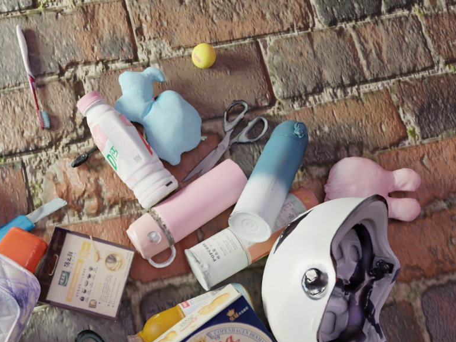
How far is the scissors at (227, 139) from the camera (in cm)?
88.9
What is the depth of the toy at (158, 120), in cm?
86.9
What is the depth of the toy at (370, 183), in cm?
87.5
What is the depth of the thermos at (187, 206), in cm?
83.8
